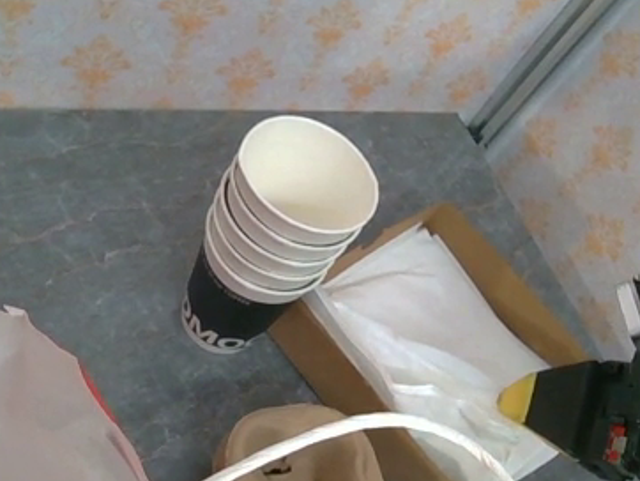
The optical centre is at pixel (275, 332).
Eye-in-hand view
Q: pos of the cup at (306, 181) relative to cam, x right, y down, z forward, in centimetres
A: 2.0, -9.7, 44.6
